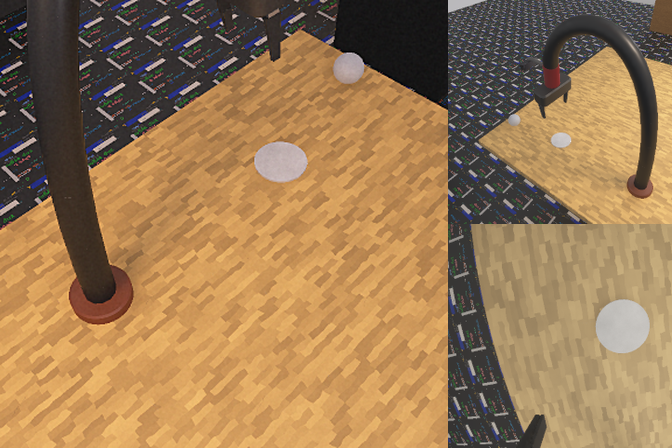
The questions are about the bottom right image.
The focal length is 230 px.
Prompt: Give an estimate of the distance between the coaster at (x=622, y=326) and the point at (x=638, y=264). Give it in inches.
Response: 4 in.

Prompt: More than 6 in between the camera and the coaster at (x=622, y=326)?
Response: Yes.

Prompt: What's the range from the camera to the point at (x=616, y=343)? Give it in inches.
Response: 15 in.

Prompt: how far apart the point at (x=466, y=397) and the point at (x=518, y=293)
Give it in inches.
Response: 47 in.

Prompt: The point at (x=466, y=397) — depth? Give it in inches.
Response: 53 in.

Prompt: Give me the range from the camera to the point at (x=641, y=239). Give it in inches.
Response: 13 in.

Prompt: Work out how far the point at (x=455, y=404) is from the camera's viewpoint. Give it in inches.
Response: 54 in.

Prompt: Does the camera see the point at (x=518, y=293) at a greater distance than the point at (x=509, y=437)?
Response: No.

